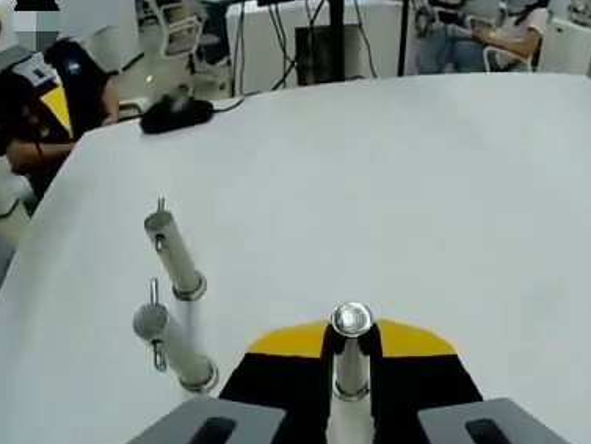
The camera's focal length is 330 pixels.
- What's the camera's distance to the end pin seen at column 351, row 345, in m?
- Roughly 0.107 meters.
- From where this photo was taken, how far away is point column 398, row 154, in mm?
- About 337 millimeters from the camera.
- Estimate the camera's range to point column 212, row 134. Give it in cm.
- Point column 212, row 134 sits about 40.7 centimeters away.
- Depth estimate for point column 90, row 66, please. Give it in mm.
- 935 millimeters, roughly.
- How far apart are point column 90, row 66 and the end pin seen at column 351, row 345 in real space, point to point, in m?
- Approximately 1.272 meters.
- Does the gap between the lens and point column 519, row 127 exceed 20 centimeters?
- yep
